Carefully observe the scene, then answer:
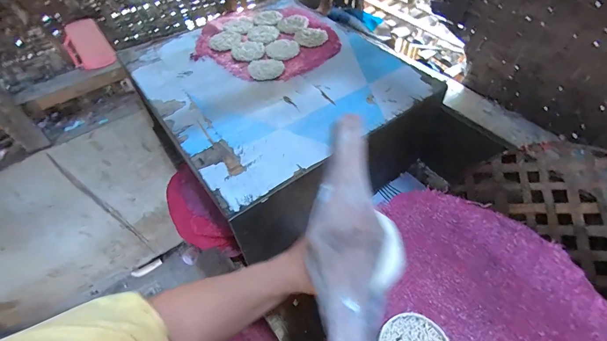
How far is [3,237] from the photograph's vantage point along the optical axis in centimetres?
91.1

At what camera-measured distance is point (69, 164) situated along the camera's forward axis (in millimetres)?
944

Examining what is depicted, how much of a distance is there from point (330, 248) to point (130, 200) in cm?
113.4

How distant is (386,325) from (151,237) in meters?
1.249

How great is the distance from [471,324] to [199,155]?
0.475 meters

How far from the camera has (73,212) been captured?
1013 millimetres

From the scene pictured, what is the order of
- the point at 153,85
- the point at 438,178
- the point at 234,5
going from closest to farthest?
the point at 153,85, the point at 438,178, the point at 234,5

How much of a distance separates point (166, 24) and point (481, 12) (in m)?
0.932

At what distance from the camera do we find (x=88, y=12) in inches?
36.27

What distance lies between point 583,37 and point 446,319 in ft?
2.010

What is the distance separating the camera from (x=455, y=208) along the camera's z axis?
482mm

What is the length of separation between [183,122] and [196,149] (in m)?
0.087

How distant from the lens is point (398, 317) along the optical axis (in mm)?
384

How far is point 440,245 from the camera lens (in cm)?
45.0

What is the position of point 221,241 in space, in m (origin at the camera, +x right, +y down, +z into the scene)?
(-0.184, 0.159, 0.678)

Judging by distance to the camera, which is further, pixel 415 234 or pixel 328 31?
pixel 328 31

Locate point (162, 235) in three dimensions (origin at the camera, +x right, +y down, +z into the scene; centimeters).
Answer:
(-64.3, 29.8, 137.8)

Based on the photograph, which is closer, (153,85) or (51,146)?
(153,85)

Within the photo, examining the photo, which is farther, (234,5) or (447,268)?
(234,5)

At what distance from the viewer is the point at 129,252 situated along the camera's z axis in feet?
4.310

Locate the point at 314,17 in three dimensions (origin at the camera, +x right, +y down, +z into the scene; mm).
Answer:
(31, -428, 844)

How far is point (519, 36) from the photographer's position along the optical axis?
688 millimetres

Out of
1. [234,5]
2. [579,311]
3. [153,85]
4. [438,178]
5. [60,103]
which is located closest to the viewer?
[579,311]
